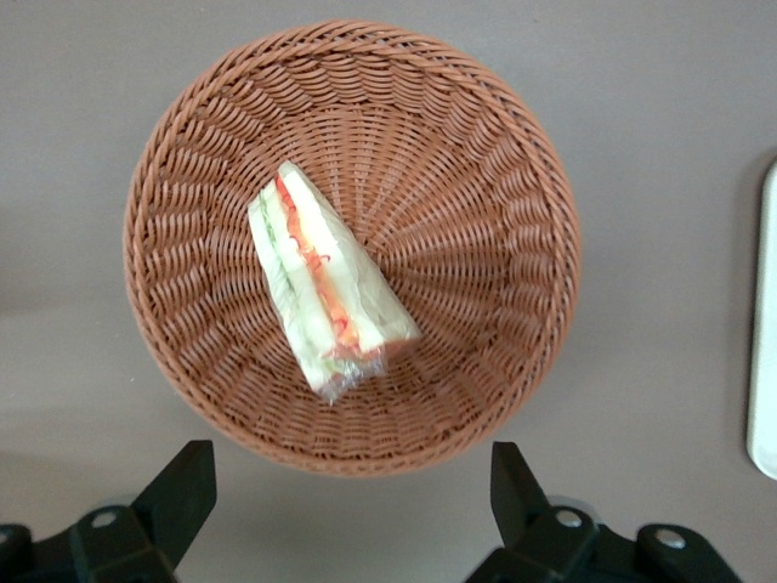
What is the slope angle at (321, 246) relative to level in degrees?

43

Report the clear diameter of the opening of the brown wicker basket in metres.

0.273

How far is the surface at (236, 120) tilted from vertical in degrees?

28

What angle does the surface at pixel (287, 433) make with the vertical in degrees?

32

